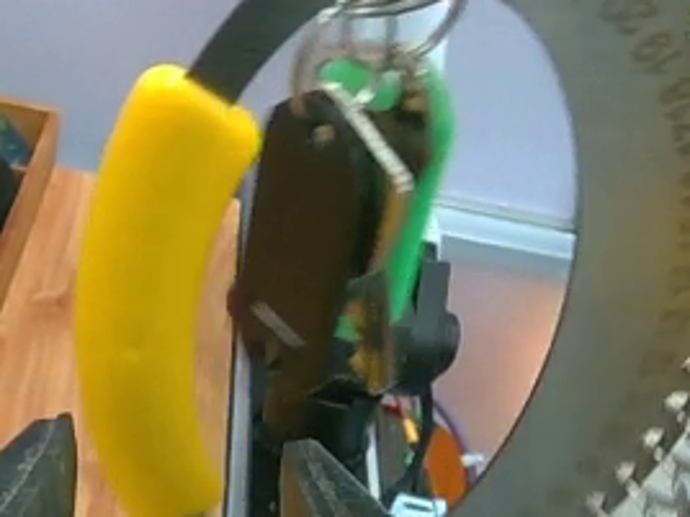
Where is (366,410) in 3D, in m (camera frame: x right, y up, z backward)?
(0.011, -0.081, -0.544)

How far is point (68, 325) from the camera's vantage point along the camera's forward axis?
63.2 cm

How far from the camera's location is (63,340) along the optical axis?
2.027ft

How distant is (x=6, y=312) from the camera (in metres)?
0.62

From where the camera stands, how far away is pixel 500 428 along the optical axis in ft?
2.20

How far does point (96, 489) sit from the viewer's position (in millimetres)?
534

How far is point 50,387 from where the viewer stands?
583 mm

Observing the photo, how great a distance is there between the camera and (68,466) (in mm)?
135

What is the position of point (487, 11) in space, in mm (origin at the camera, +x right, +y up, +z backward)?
(102, 182, -787)

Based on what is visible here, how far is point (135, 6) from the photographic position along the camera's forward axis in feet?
2.49

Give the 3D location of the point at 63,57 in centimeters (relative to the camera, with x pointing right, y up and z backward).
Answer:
(-22.1, 15.8, -77.7)

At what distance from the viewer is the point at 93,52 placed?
77.7cm
